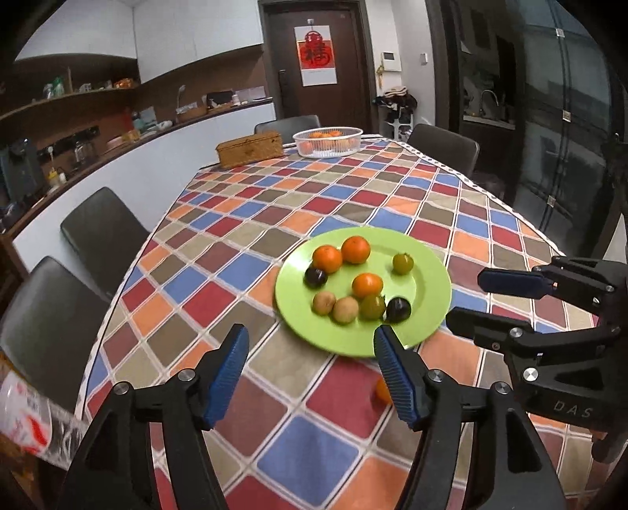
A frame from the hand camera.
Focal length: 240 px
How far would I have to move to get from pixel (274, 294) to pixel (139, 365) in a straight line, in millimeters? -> 216
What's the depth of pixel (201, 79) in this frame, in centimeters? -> 143.6
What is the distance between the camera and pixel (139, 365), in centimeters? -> 24.2
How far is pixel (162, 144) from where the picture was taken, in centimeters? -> 138.7
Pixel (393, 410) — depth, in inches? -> 7.2
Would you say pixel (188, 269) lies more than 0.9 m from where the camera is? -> No
